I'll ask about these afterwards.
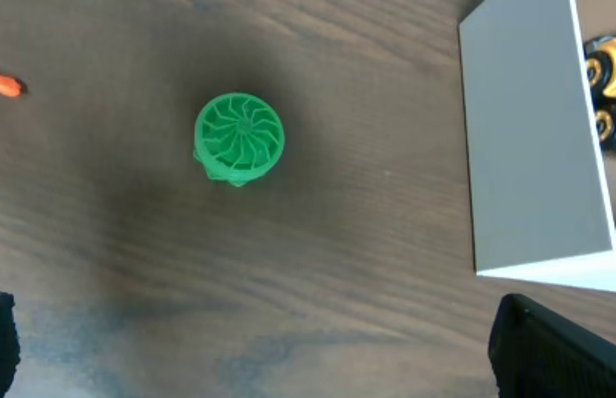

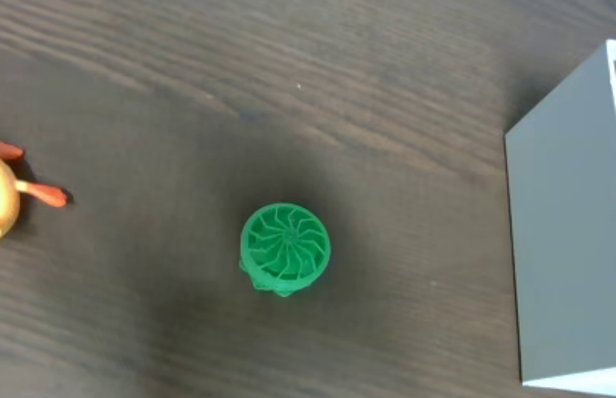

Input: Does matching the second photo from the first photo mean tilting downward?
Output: no
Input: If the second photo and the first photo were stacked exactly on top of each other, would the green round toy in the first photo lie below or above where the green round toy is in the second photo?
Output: above
